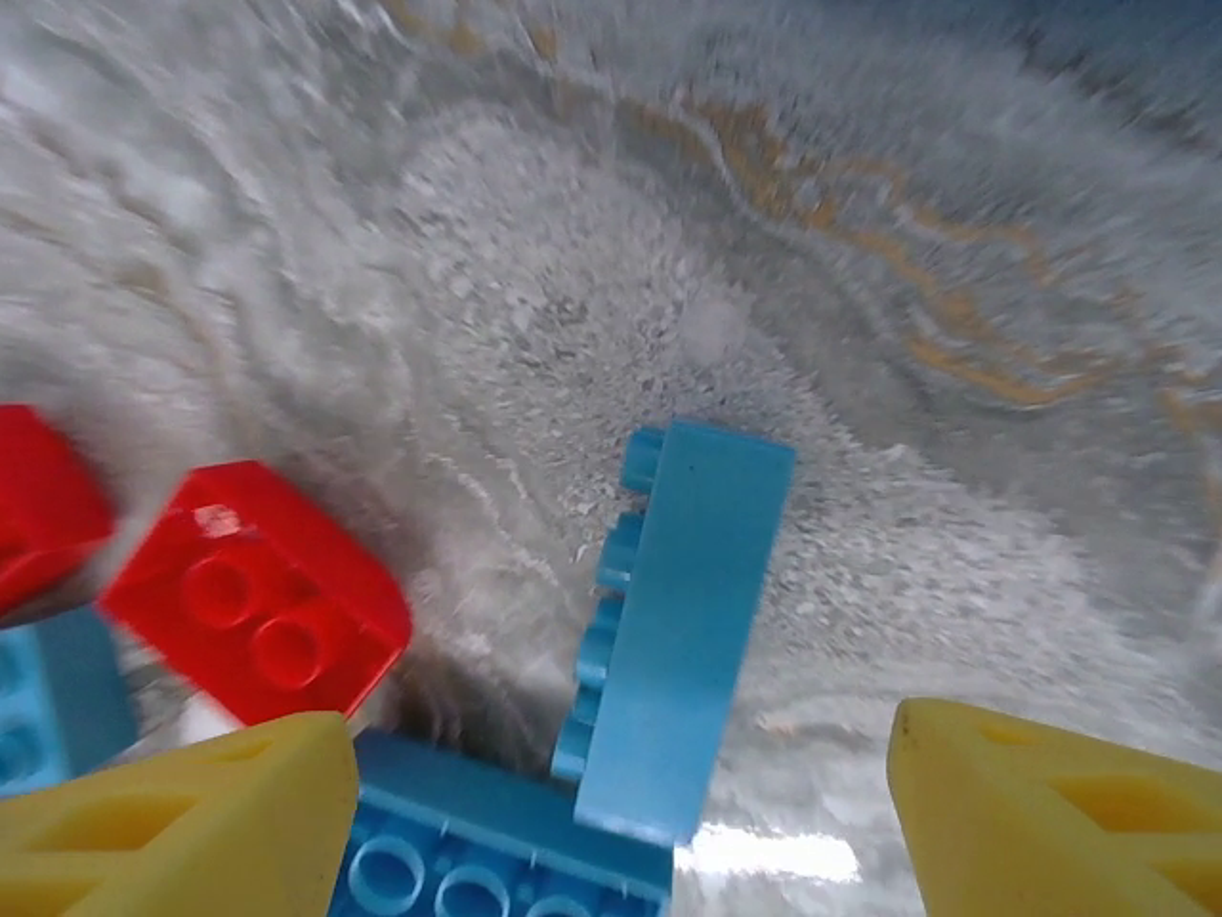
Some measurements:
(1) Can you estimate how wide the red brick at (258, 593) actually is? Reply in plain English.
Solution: It measures about 4.7cm.
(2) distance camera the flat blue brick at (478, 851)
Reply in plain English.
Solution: Approximately 13.1cm.
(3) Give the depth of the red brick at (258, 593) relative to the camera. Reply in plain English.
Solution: 12.8cm, roughly.
